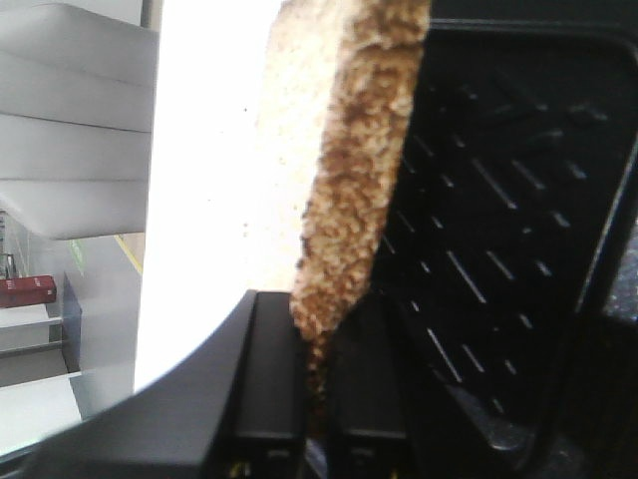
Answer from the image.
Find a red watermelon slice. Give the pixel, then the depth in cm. There isn't a red watermelon slice in this view.
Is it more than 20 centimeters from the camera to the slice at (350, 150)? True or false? false
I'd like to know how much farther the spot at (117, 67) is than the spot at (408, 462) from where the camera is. In this image, the spot at (117, 67) is behind the spot at (408, 462) by roughly 96.5 centimeters.
